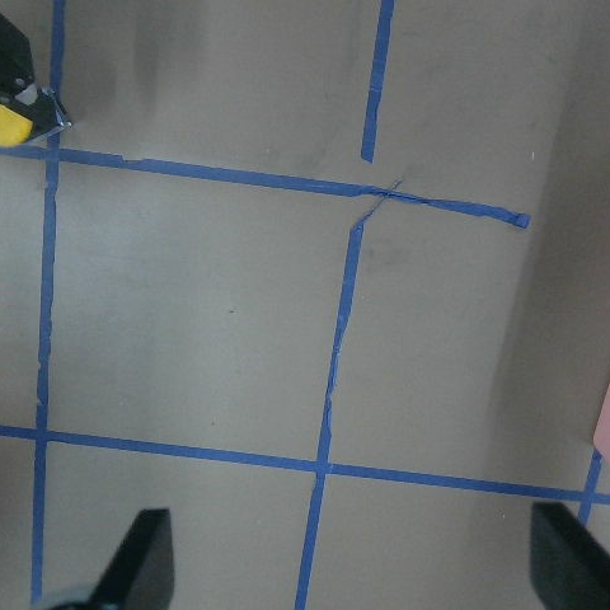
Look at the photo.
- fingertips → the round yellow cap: 34.4 centimeters
